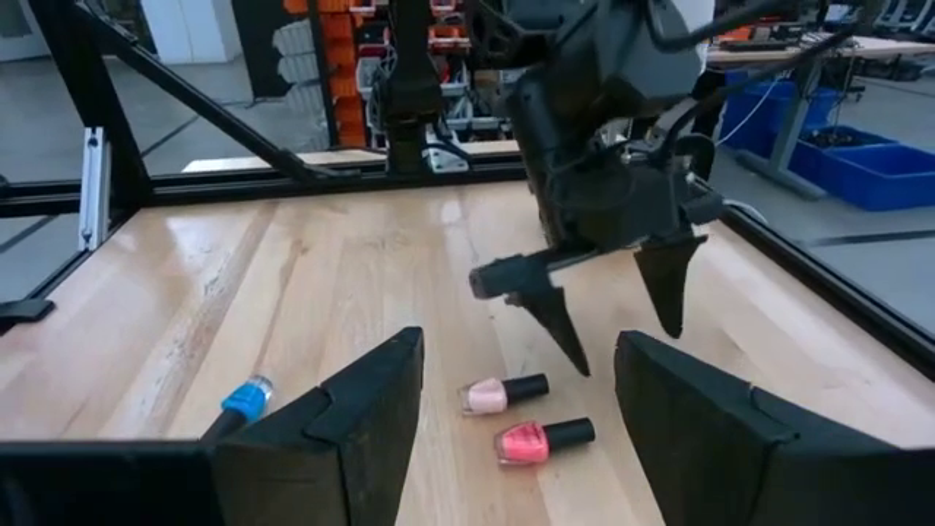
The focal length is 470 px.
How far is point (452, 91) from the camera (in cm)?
221.0
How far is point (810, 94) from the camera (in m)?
2.58
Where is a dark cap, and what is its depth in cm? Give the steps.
Position in the image: (523, 387)
Opposite edges: (506, 392), (547, 382)
Apparent size = √((547 - 506)² + (392 - 382)²) = 42 px
True size ≈ 3.0 cm
Depth = focal length · true size / apparent size = 470 · 3.0 / 42 = 33.6 cm
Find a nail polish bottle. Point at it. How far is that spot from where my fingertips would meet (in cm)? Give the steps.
Where the fingertips would meet: at (516, 345), depth ≈ 10.9 cm
Nail polish bottle: at (531, 440), depth ≈ 28.5 cm
Forward = object depth - fingertip depth = 28.5 - 10.9 = 17.6 cm
Right of the fingertips ≈ 2.6 cm
Down from the fingertips ≈ 8.8 cm
Distance = √(forward² + right² + down²) = √(17.6² + 2.6² + 8.8²) = 19.8 cm
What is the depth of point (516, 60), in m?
0.30
